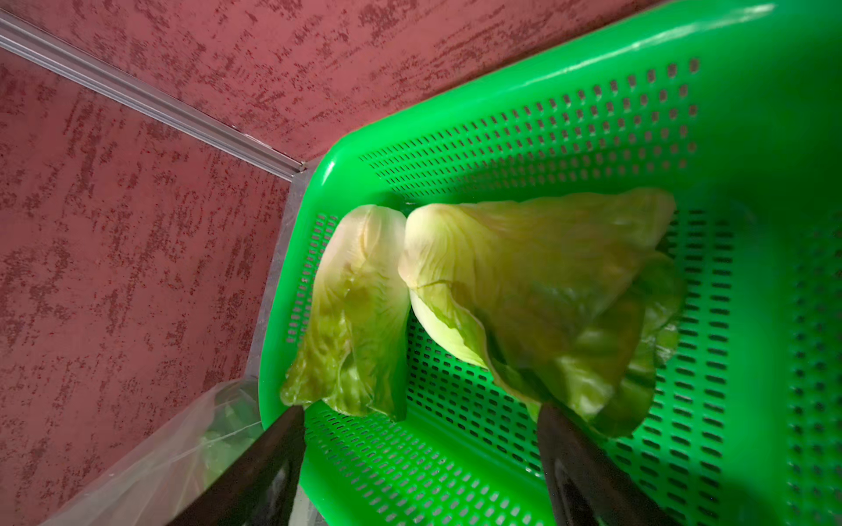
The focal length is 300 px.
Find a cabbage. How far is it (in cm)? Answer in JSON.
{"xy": [349, 366], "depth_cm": 19.7}
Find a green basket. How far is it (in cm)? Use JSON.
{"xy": [688, 101], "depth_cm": 13.8}
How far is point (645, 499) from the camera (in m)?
0.063
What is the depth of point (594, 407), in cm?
11.4
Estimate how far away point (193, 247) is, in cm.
53.2
